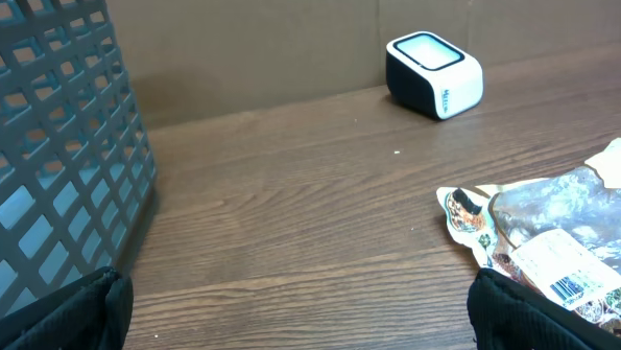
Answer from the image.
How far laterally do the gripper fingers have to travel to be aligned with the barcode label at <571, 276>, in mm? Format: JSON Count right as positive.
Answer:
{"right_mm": 183}
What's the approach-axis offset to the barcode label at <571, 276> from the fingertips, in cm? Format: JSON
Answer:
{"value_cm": 9.3}
